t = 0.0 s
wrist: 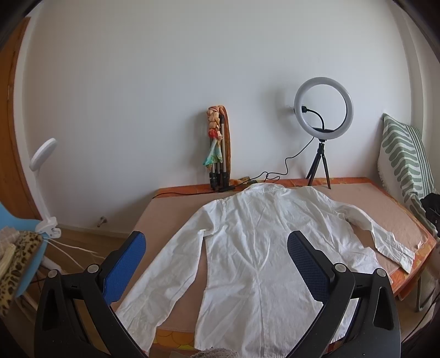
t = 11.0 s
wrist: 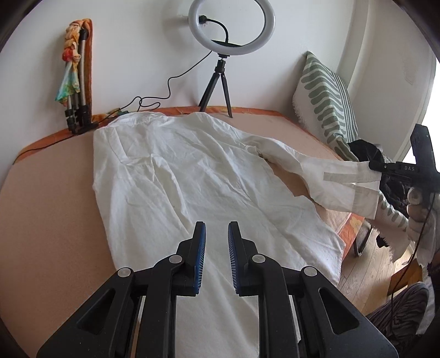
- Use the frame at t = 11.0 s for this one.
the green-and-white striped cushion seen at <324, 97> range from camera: 0.647 m
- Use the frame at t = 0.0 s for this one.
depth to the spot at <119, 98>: 0.591 m
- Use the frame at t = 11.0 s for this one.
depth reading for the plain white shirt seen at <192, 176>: 0.294 m
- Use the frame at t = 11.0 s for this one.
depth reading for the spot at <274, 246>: 0.221 m
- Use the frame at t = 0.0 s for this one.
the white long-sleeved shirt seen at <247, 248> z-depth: 0.398 m
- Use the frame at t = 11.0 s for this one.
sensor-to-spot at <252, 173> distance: 0.338 m
